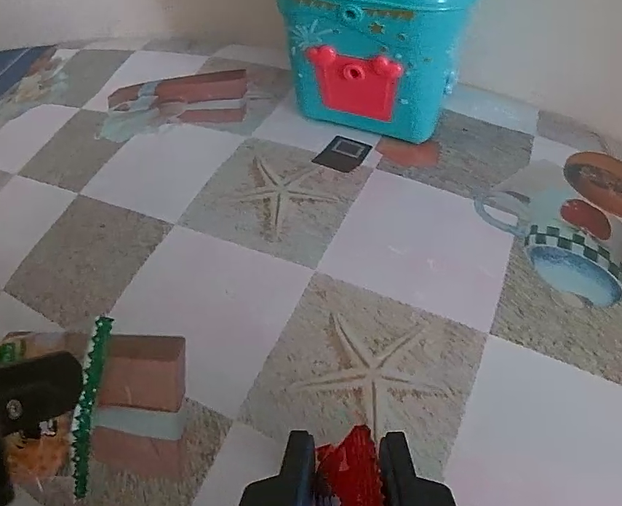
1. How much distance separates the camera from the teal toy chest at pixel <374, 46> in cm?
Around 16.9 cm.
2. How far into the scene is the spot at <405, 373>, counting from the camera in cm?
Around 14.1 cm.
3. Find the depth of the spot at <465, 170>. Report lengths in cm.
Around 19.8 cm.
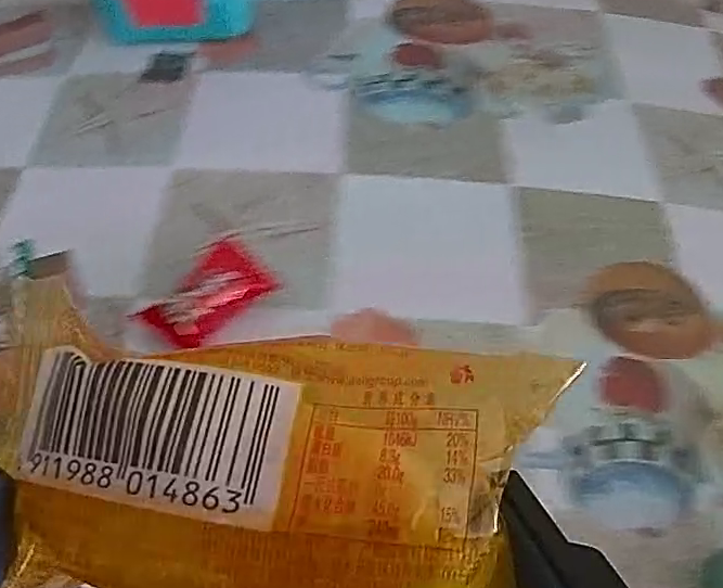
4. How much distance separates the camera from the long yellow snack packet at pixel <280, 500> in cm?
Around 9.4 cm.
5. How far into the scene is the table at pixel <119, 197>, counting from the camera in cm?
Around 24.7 cm.
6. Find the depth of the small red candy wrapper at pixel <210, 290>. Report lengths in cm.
Around 20.7 cm.
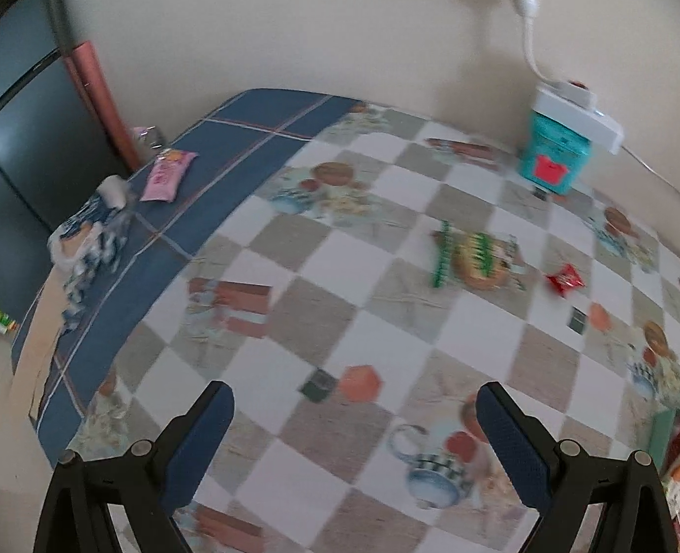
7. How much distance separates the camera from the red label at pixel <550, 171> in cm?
Around 29.3 cm.
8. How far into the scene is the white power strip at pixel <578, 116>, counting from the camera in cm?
Around 22.6 cm.
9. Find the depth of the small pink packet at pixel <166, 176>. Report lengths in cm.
Around 34.7 cm.
